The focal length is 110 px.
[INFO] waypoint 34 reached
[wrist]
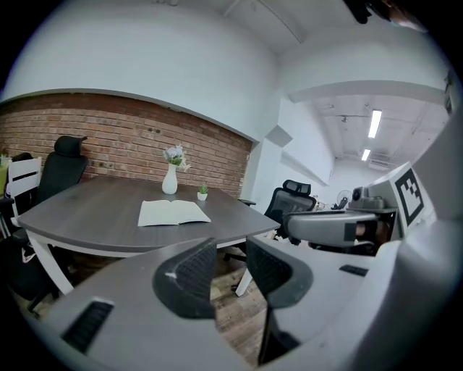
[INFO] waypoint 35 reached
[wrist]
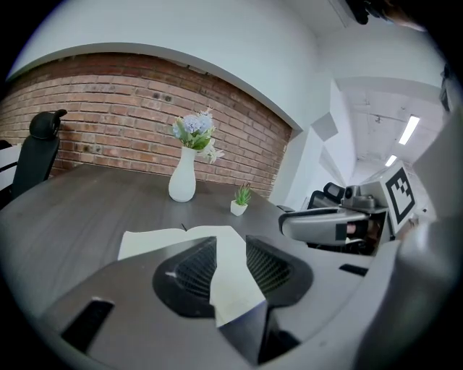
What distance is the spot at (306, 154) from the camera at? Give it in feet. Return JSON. {"result_ft": 3.0}
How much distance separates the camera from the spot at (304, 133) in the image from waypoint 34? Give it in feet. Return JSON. {"result_ft": 6.5}
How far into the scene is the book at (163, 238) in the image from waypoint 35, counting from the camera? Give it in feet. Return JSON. {"result_ft": 0.7}
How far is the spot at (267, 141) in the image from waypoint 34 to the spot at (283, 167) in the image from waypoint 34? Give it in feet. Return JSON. {"result_ft": 3.0}
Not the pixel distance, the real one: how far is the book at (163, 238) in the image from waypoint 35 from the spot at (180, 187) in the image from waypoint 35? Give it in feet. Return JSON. {"result_ft": 0.7}
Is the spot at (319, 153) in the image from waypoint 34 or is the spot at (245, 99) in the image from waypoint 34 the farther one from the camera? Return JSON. {"result": "spot at (319, 153) in the image from waypoint 34"}
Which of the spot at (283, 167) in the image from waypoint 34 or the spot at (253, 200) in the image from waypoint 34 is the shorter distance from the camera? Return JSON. {"result": "spot at (253, 200) in the image from waypoint 34"}
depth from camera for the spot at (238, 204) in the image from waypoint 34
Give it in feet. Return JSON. {"result_ft": 2.8}
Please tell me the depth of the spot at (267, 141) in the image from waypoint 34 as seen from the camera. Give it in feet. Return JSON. {"result_ft": 4.2}
